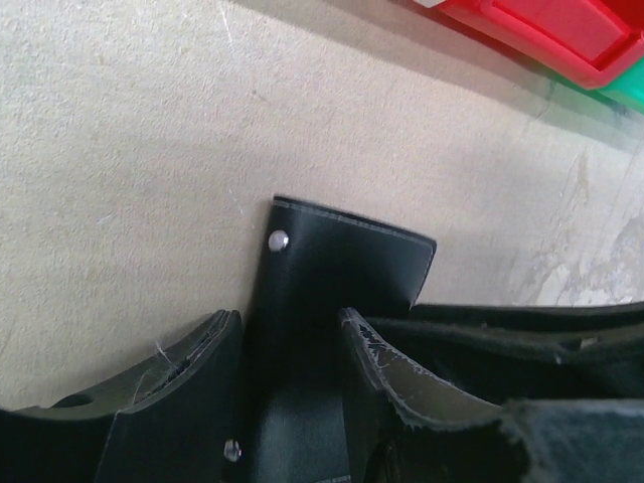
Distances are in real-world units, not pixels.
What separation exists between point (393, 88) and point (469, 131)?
53 millimetres

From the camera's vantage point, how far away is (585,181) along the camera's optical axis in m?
0.286

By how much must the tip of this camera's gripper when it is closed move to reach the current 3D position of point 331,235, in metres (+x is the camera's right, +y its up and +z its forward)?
(0.016, 0.028, 0.014)

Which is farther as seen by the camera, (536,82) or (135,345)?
(536,82)

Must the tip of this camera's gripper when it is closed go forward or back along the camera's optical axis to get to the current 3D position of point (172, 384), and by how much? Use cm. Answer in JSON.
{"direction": "back", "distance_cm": 6.8}

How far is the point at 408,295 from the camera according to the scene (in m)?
0.187

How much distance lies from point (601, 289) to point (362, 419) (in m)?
0.304

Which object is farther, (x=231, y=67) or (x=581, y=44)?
(x=581, y=44)

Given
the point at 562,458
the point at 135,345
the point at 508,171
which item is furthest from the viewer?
the point at 508,171

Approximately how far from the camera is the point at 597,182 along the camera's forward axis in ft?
0.966

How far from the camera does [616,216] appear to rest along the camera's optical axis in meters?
0.319

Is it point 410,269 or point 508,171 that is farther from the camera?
point 508,171

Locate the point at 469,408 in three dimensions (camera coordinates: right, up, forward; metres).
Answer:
(0.023, -0.026, 0.067)

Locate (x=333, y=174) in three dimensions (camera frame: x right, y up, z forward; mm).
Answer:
(4, 26, 170)

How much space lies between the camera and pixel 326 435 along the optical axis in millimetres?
172

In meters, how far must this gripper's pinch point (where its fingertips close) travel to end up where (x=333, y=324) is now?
0.027

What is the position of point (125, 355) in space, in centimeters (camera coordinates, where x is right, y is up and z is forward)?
(-6.2, -3.6, 13.3)

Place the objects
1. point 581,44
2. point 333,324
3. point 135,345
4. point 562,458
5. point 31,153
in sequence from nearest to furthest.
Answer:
point 562,458 → point 31,153 → point 135,345 → point 333,324 → point 581,44

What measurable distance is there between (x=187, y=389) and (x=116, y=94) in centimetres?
8.8

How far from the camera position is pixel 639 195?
33.6 centimetres

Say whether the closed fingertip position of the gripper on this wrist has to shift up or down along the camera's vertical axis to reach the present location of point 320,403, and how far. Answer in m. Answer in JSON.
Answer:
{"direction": "down", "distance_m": 0.037}

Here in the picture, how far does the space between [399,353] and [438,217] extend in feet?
0.394

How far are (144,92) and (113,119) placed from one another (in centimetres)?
1.2

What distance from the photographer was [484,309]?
161mm

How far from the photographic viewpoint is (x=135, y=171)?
0.419 ft

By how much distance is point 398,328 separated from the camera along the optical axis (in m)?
0.144
